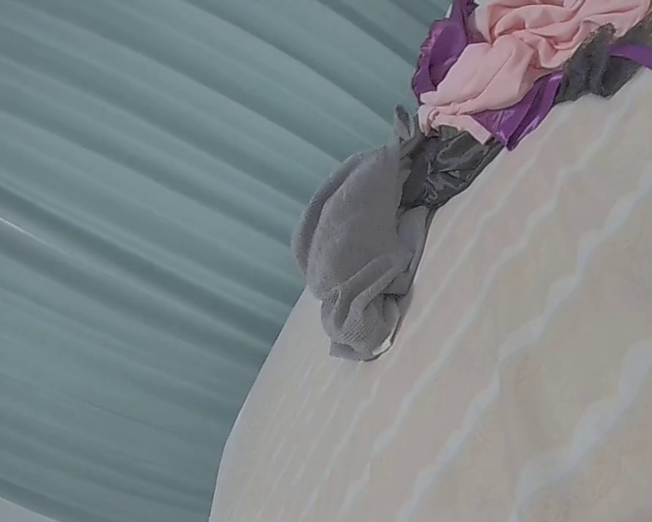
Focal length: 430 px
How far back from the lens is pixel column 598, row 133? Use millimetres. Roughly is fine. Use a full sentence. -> Relative to the camera, pixel column 598, row 133 sits at a depth of 256 mm.
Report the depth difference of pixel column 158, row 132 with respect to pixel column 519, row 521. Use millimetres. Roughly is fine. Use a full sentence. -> Measured from the camera, pixel column 158, row 132 sits behind pixel column 519, row 521 by 1487 mm.
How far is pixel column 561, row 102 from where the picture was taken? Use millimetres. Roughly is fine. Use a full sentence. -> Pixel column 561, row 102 lies at roughly 344 mm from the camera.
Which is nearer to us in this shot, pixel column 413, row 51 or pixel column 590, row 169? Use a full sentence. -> When pixel column 413, row 51 and pixel column 590, row 169 are compared by distance to the camera, the closer is pixel column 590, row 169.
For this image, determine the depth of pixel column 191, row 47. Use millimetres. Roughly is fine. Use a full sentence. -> Measured from the camera, pixel column 191, row 47 is 1533 mm away.
